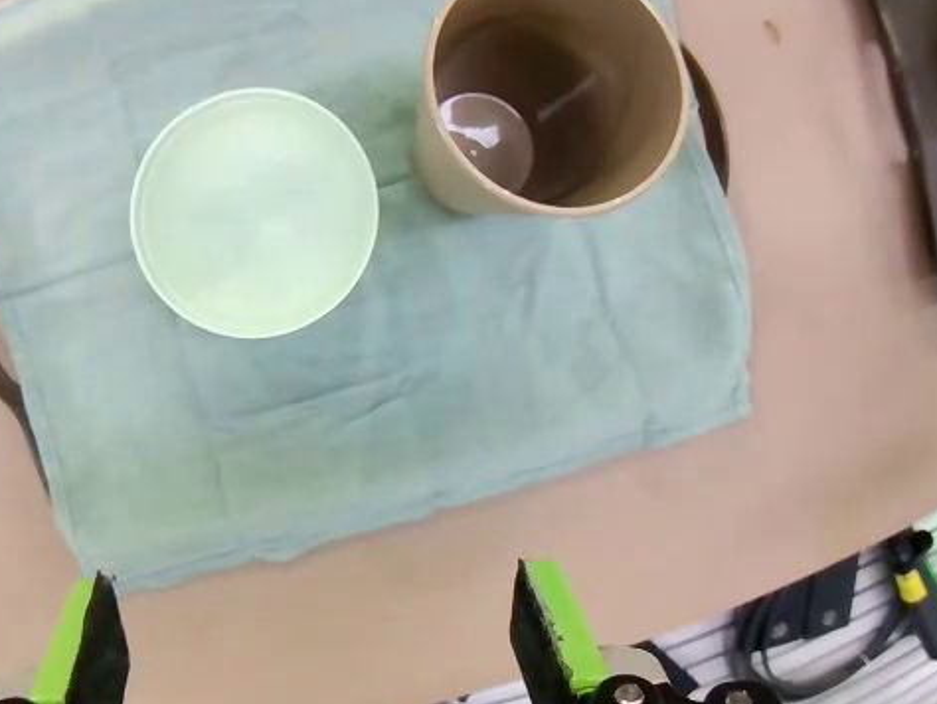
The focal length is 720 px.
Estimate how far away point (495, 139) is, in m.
0.362
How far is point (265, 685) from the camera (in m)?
0.420
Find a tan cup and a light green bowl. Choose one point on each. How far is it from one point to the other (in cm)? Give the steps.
Tan cup: at (554, 99), depth ≈ 31.8 cm
Light green bowl: at (255, 188), depth ≈ 34.7 cm
Offset across the image ≈ 15.1 cm
Depth offset = 34.7 − 31.8 = 2.9 cm
Straight-line distance = √(offset across the image² + depth offset²) = √(15.1² + 2.9²) = 15.4 cm
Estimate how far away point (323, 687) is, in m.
0.421
